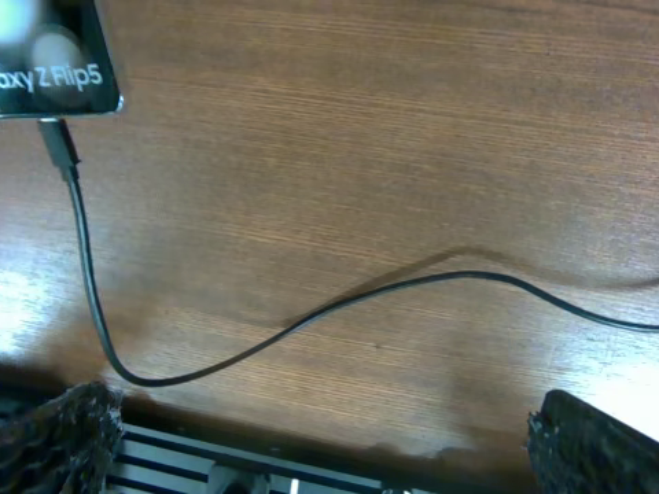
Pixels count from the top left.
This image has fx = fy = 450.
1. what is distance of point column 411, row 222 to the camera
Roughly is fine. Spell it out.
thirty-one centimetres
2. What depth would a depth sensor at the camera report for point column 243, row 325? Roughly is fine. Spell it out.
thirty-three centimetres
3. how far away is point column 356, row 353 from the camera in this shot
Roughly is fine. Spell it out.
thirty-two centimetres
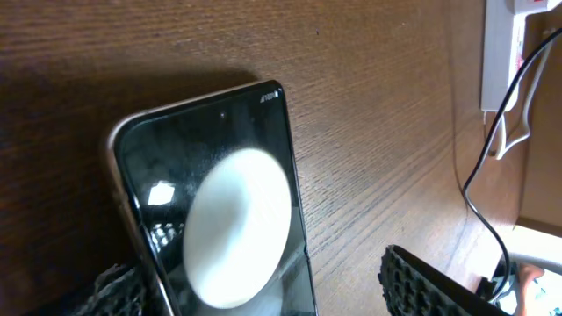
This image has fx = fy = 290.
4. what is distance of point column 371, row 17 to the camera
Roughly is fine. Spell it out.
sixteen centimetres
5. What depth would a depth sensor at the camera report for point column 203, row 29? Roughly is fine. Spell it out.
ten centimetres
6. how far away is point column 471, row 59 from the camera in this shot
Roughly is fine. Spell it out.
twenty-nine centimetres
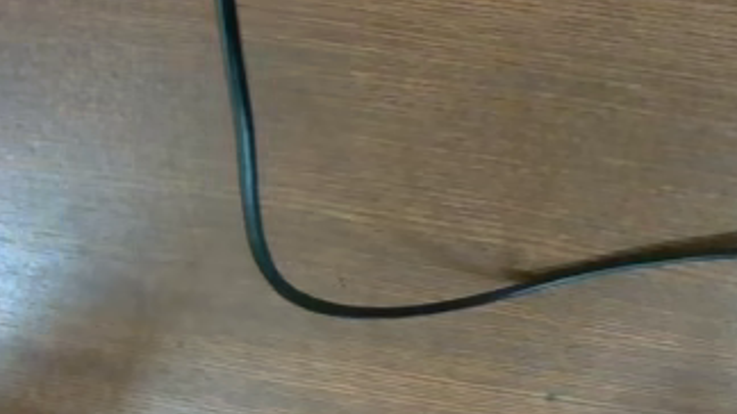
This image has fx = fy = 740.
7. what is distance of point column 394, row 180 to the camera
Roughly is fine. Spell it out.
thirty centimetres
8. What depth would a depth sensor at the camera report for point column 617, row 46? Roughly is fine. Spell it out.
twenty-seven centimetres
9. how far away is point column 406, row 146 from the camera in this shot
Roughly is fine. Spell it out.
thirty centimetres
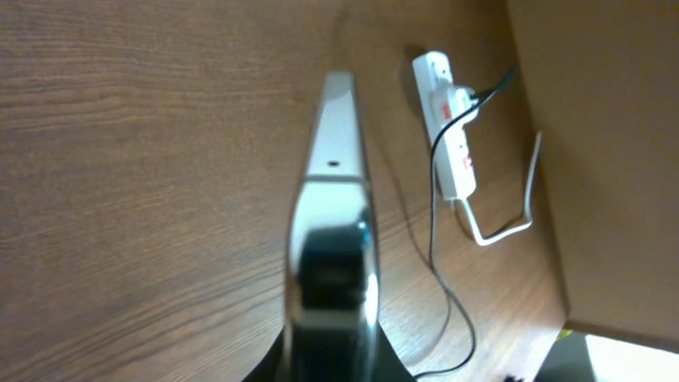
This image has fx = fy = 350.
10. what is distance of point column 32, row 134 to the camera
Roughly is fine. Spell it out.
twenty-one centimetres
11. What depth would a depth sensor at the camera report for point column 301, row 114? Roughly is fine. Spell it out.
thirty-four centimetres
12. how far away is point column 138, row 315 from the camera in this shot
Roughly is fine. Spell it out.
twenty-three centimetres
